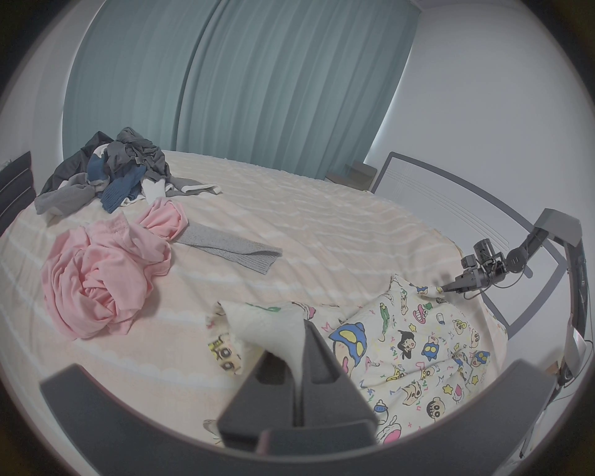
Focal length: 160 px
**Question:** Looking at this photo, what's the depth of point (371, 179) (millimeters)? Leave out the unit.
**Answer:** 1423

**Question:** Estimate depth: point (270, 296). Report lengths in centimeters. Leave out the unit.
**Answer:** 24.8

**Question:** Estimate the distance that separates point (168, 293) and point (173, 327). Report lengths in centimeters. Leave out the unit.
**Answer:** 5.6

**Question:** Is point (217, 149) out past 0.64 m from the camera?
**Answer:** Yep

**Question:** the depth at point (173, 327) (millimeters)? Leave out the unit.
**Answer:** 155

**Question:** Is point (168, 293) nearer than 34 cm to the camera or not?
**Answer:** Yep

